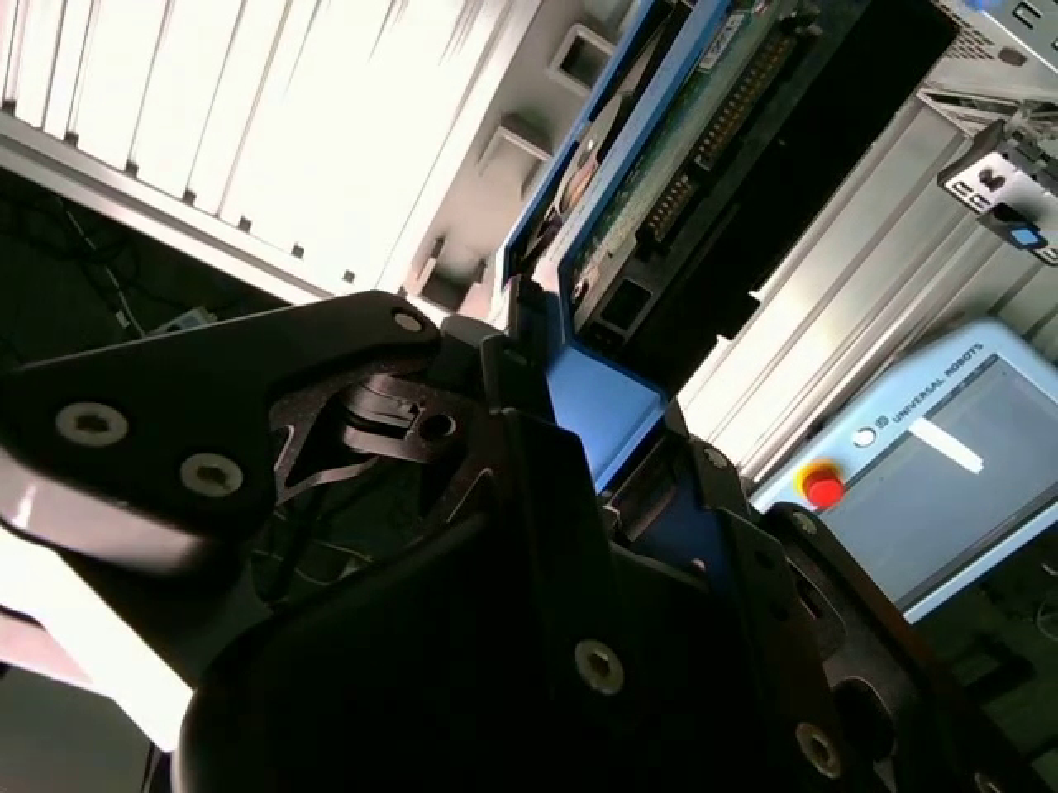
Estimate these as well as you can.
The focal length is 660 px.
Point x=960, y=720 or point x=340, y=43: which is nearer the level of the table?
point x=340, y=43

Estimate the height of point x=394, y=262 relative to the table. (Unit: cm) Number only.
0.0

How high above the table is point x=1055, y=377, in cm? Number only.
3.3

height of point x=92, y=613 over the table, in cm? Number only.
41.5

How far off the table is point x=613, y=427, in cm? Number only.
34.9

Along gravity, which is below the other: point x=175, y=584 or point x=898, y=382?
point x=898, y=382

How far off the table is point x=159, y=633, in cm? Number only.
41.7

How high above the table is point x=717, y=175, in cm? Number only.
34.2

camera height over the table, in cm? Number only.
46.1

